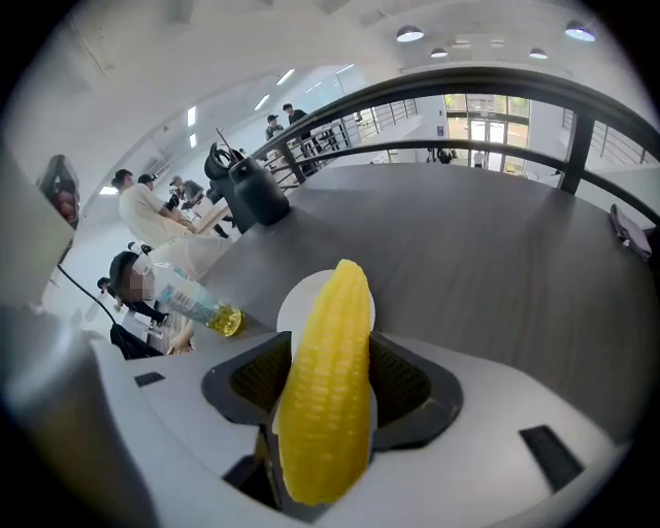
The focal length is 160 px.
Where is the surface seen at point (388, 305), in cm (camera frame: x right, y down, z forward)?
(7.4, 5.4, 18.7)

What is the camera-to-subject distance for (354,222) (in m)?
0.319

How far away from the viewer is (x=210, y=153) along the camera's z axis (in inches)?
23.17

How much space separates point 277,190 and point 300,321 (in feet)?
1.363

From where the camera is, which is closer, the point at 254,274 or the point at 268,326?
the point at 268,326

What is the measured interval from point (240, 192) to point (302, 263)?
321 mm

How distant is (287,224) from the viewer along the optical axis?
0.443 m

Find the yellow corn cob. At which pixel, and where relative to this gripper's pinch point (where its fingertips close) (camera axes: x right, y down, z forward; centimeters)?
(328, 391), offset (0.6, 1.2, -4.0)

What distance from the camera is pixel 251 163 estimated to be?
1.261 ft

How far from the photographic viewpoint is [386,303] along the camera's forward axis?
0.622 ft

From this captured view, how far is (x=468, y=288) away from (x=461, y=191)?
8.62 inches

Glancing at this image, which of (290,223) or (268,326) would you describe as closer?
(268,326)

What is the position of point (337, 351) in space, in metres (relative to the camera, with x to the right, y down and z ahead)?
(0.004, 0.048, 0.077)

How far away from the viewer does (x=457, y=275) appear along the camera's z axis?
0.166 meters

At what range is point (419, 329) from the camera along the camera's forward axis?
15.3 centimetres

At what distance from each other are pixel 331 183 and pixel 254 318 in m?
0.470

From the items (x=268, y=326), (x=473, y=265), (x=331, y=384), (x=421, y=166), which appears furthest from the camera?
(x=421, y=166)

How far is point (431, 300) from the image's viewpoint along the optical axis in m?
0.165

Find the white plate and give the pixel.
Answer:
(297, 304)
